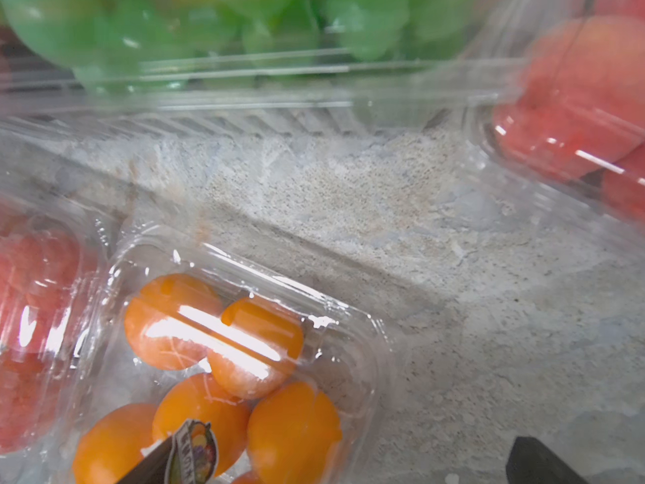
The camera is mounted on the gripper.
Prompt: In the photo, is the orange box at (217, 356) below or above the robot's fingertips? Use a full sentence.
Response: In the photo, the orange box at (217, 356) is above the robot's fingertips.

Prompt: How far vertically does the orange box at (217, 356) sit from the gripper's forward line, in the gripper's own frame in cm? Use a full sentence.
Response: From the hand camera's perspective, the orange box at (217, 356) is offset from the gripper centerline by 0.8 cm up.

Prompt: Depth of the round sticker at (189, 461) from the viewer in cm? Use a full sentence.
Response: As far as I can tell, the round sticker at (189, 461) is 8.7 cm from the camera.

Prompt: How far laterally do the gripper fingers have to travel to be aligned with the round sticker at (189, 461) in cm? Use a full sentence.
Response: In the left-right direction, the round sticker at (189, 461) is displaced from the claw by 4.2 cm to the left.

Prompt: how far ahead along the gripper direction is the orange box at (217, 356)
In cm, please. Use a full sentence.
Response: The gripper's remaining advance to be level with the orange box at (217, 356) is 2.8 cm.

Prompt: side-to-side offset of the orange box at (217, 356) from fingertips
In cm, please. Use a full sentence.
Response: For the fingers to line up with the orange box at (217, 356), the hand should shift 4.7 cm to the left.

